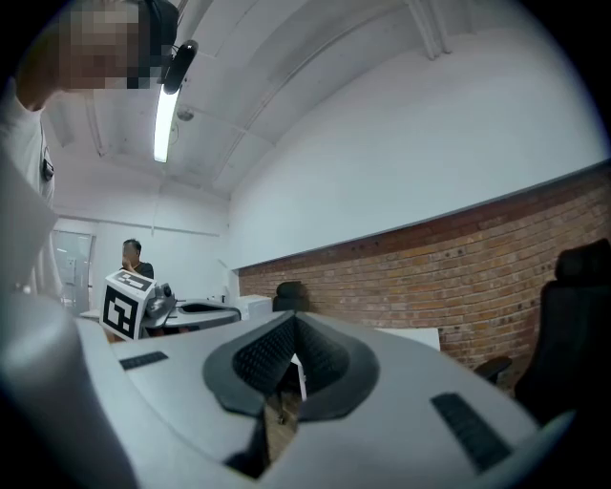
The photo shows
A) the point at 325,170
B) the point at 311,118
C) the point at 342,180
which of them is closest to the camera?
the point at 342,180

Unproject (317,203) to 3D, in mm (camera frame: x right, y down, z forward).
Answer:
(122, -328, 1192)

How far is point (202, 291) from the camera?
210.6 cm

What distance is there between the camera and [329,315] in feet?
3.817

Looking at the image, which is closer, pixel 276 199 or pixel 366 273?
pixel 366 273

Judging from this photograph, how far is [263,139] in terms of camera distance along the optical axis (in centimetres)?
169.5

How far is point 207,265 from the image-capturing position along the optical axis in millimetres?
2270

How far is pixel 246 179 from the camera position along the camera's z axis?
2310 millimetres

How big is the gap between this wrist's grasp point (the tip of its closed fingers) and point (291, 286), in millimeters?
1299

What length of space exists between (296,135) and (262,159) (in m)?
0.752

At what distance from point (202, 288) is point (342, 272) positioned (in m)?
2.311

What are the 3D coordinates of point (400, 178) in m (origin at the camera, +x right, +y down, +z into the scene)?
(0.605, -0.401, 0.753)

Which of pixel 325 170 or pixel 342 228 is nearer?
pixel 342 228

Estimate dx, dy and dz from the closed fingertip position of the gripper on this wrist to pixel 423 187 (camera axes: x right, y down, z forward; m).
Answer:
(0.700, -0.370, 0.553)

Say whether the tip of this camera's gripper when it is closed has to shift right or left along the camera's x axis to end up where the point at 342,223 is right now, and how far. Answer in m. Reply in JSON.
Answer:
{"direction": "right", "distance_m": 0.292}

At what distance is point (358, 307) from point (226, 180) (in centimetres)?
285.9

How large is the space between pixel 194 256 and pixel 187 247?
188mm

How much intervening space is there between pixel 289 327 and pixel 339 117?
63.47 inches

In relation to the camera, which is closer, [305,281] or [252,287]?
[305,281]

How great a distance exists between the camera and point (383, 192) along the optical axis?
0.829 metres

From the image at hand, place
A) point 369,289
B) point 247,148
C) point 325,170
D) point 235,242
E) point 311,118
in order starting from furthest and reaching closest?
point 235,242 → point 247,148 → point 311,118 → point 325,170 → point 369,289

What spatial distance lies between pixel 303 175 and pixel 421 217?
1.077 meters

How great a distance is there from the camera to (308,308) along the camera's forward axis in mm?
1327

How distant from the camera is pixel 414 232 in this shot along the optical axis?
0.794 m

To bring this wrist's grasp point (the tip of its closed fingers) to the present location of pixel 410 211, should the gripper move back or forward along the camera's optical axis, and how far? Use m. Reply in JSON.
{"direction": "forward", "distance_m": 0.604}

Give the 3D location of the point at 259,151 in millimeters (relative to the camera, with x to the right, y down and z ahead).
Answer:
(-655, -1372, 1911)

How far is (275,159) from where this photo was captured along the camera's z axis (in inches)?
67.79
